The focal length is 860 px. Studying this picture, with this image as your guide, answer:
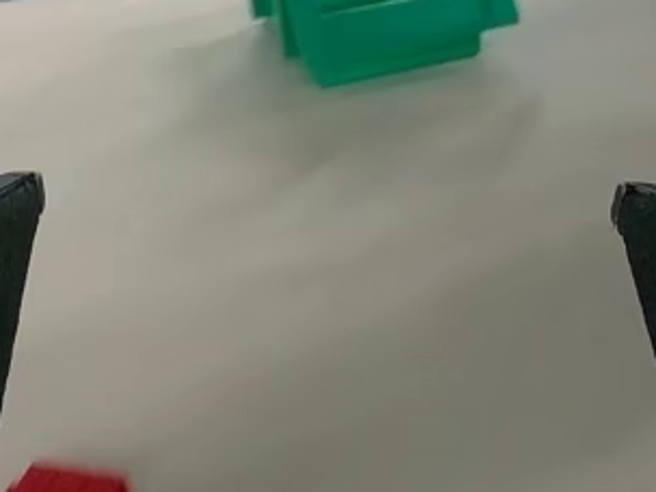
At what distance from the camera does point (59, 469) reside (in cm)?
24.4

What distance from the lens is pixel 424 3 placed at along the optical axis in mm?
473

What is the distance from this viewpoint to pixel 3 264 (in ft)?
0.287

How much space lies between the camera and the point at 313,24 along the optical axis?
18.67 inches
